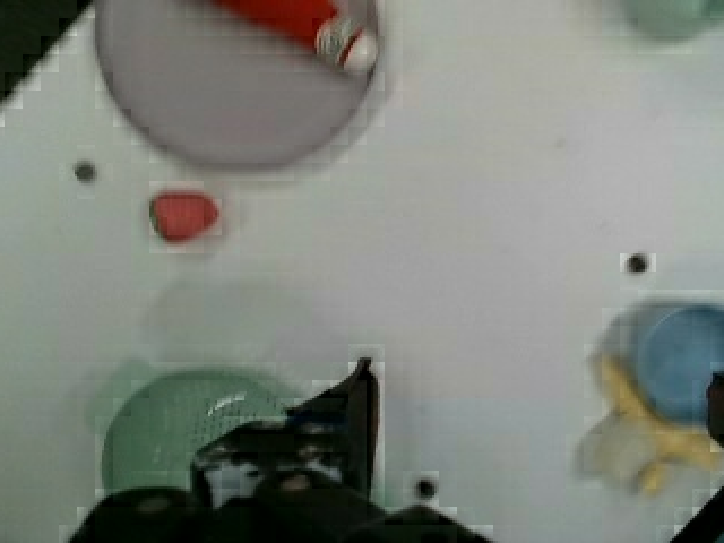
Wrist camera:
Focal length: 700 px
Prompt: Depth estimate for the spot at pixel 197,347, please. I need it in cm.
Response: About 49.7 centimetres

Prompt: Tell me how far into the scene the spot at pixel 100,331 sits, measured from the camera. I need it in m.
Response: About 0.498 metres

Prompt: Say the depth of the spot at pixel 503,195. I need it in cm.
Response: About 49.4 centimetres

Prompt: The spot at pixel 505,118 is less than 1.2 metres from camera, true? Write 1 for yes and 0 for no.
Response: 1

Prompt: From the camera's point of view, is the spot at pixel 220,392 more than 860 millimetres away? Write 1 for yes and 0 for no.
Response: 0

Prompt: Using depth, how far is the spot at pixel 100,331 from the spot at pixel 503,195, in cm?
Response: About 29.8 centimetres

